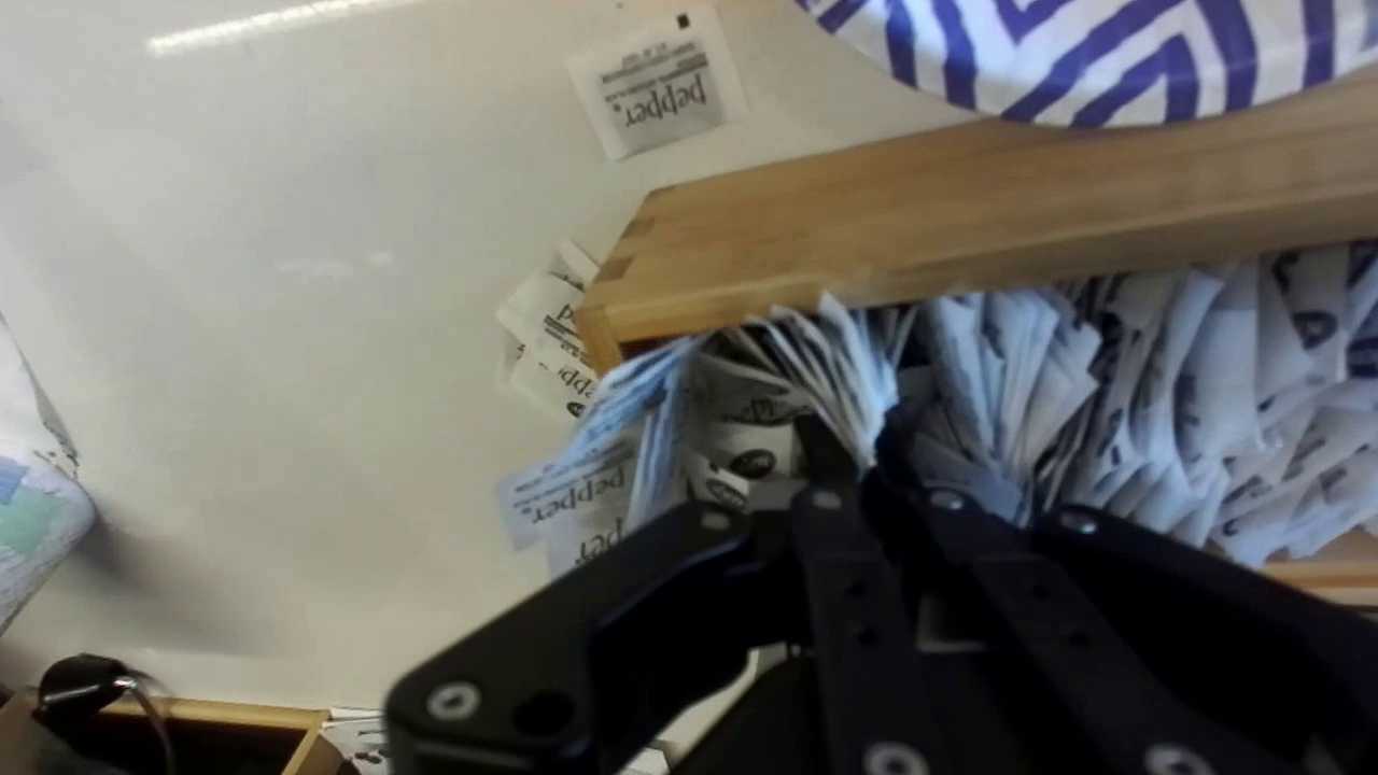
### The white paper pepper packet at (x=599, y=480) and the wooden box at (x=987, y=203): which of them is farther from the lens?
the white paper pepper packet

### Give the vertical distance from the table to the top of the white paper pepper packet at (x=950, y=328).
2.7 inches

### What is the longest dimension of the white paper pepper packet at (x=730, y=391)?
0.9 inches

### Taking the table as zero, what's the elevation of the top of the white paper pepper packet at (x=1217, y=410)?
2.8 inches

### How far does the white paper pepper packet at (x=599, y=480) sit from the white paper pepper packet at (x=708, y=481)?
1.0 inches

